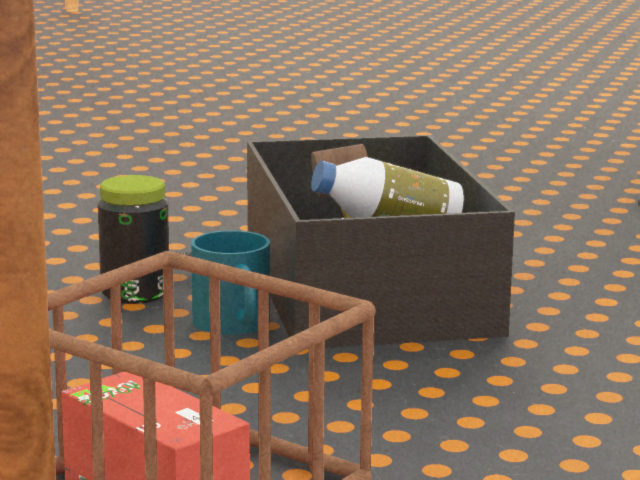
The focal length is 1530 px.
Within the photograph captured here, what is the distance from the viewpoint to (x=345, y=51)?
2790mm

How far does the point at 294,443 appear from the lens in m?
1.19

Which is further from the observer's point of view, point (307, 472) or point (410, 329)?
point (410, 329)

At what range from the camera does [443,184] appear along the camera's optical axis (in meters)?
1.47

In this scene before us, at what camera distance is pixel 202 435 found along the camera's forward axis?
3.118ft

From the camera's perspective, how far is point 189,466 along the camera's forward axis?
1013 mm

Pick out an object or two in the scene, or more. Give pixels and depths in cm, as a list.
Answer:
- bottle (385,189): 144.3 cm
- mug (231,294): 140.0 cm

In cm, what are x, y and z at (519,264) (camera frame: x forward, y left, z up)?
(161.7, -21.1, -2.6)

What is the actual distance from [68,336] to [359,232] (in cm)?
40.7

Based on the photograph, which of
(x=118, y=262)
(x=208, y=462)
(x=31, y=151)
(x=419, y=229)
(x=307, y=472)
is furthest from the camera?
(x=118, y=262)

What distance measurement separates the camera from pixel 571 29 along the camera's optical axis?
304.5 centimetres

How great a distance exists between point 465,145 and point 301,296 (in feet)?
3.43

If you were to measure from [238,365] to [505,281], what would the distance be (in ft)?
1.60

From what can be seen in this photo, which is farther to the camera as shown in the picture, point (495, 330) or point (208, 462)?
point (495, 330)

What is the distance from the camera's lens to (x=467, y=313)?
1399 millimetres

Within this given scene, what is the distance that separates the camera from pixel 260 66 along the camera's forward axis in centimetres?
264.6

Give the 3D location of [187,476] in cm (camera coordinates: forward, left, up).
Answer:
(101.4, 8.8, -15.6)

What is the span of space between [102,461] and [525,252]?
74.9 cm
